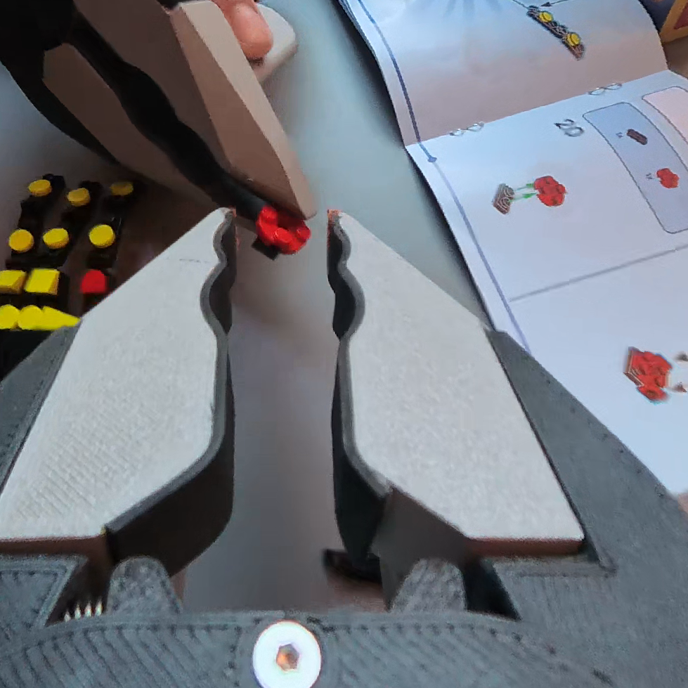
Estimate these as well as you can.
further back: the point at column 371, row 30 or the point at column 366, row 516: The point at column 371, row 30
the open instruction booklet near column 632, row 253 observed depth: 18.7 cm
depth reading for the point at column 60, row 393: 7.9 cm
